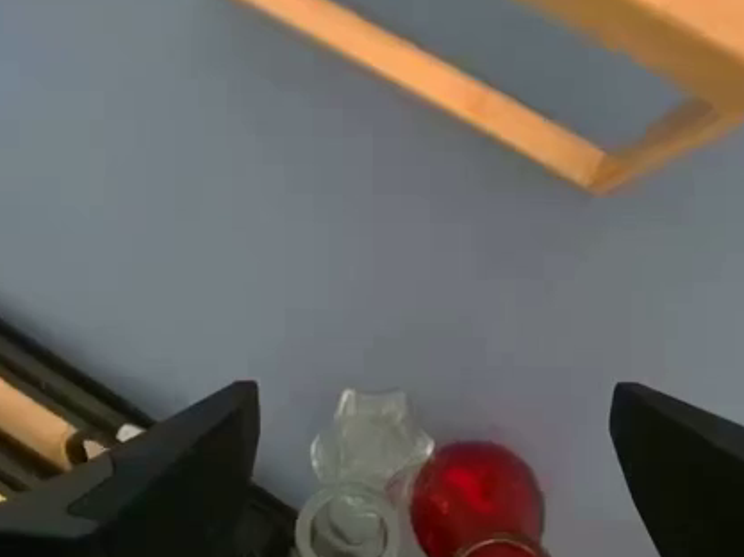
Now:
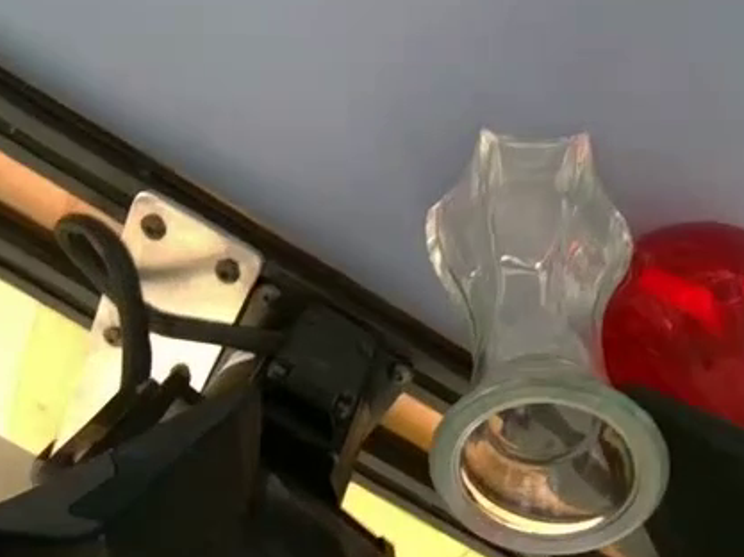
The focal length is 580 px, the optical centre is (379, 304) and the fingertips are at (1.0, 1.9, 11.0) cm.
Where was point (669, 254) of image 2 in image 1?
[460, 459]
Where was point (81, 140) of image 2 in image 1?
[88, 390]
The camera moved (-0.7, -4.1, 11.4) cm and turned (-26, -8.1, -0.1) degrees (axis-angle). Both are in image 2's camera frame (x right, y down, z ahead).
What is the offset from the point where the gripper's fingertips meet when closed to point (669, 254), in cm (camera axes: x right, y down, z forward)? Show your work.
In image 1: (460, 459)
Lens distortion: small
With the camera's turn undone = (460, 459) rotated by (26, 8.1, 0.1) degrees = (545, 191)
Shift in x = 545 − 669 = -124 px
Pixels from centre = 545 − 379 = 166 px
Depth = (focal length × move right − pixels from centre × move ahead) / shift = (580 × (-0.7) − 166 × 11.4) / (-124) = (-406 − 1892.4) / (-124) = -2298.4 / (-124) = 18.5 cm
Right of the camera = (x − centre x) × depth / focal length = (669 − 379) × 18.5 / 580 = 9.2 cm
Down from the camera = (y − centre y) × depth / focal length = (254 − 304) × 18.5 / 580 = -1.6 cm
From the fingertips = (right, down, depth) − fingertips = (9.2, -1.6, 18.5) − (1.0, 1.9, 11.0) = (8.2, -3.5, 7.5) cm
Between the fingers? no
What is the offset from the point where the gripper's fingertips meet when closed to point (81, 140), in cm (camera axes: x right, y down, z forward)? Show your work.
In image 1: (88, 390)
Lens distortion: small
With the camera's turn undone = (88, 390) rotated by (26, 8.1, 0.1) degrees = (177, 122)
Shift in x = 177 − 81 = 96 px
Pixels from centre = 177 − 379 = -202 px
Depth = (focal length × move right − pixels from centre × move ahead) / shift = (580 × (-0.7) − (-202) × 11.4) / 96 = (-406 − (-2302.8)) / 96 = 1896.8 / 96 = 19.8 cm
Right of the camera ≈ -10.4 cm
Down from the camera ≈ -5.6 cm
From the fingertips = (right, down, depth) − fingertips = (-10.4, -5.6, 19.8) − (1.0, 1.9, 11.0) = (-11.4, -7.5, 8.8) cm
Between the fingers? no
